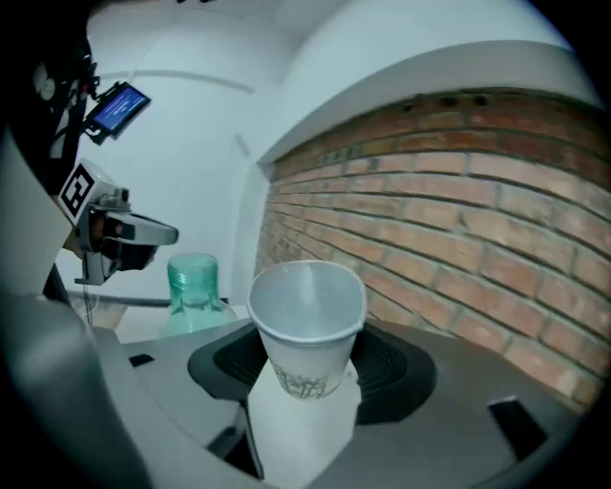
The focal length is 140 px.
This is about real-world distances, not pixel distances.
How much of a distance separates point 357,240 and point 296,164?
1.933 feet

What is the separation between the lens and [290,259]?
2.166ft

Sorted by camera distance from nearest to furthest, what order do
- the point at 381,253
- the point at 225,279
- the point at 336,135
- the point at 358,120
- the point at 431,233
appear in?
the point at 431,233, the point at 381,253, the point at 358,120, the point at 336,135, the point at 225,279

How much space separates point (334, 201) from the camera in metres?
0.43

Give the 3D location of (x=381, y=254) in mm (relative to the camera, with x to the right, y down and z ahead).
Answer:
(159, 19, 287)

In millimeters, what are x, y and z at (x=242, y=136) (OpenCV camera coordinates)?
(-535, -907, 966)

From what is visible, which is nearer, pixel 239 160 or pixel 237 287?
pixel 239 160

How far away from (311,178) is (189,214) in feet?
3.55

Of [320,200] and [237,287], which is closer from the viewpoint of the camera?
[320,200]

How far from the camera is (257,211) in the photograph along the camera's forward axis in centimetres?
117.9

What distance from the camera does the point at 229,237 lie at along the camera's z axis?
1.16 meters

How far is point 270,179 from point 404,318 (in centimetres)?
125.0

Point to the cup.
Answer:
[307,325]

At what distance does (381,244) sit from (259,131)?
131.8 centimetres

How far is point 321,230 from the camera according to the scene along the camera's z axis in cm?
48.0

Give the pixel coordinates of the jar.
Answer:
(195, 287)

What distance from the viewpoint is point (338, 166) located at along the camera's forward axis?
0.43 meters

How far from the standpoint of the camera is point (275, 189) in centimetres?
98.1

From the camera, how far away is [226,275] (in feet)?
4.05
